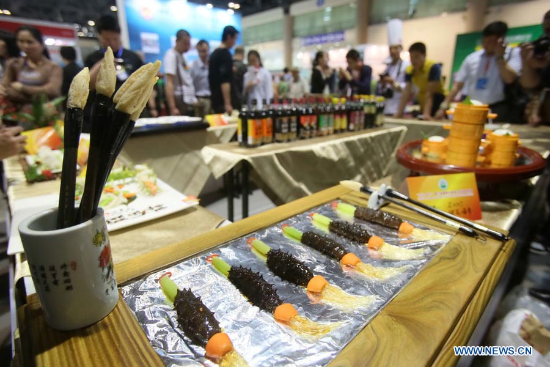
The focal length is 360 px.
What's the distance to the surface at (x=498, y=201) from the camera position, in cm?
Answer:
Depth: 88.4 cm.
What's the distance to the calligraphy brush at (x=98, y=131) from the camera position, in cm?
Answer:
Depth: 40.1 cm.
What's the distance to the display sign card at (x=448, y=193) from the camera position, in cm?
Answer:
Depth: 77.3 cm.
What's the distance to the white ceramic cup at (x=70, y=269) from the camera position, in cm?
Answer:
Depth: 41.2 cm.
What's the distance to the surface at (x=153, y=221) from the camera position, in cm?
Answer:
Depth: 76.7 cm.
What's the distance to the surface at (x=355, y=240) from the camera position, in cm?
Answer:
Depth: 62.4 cm.
